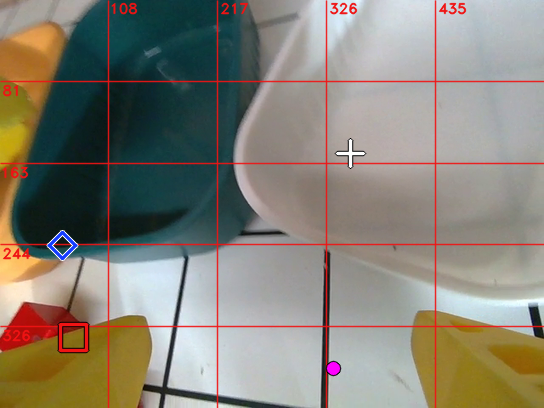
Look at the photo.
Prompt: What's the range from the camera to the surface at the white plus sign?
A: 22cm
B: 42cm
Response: A

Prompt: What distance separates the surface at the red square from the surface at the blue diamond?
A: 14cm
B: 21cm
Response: B

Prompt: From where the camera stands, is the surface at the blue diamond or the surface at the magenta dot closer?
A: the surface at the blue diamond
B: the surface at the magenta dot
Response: B

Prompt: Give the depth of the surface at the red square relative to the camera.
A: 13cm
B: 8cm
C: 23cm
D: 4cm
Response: B

